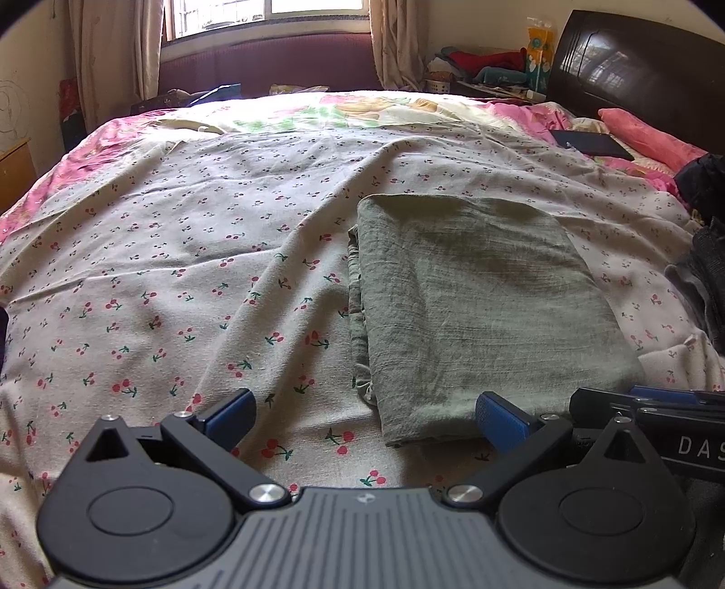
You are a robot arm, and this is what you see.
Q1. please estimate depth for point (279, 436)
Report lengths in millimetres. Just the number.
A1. 170

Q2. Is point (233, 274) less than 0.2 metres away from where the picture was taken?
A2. no

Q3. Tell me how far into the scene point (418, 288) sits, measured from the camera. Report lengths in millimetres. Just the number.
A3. 213

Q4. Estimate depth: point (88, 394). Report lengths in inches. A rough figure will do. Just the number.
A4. 7

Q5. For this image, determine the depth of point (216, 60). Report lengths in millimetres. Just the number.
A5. 1477

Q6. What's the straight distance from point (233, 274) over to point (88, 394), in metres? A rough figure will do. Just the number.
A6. 0.15

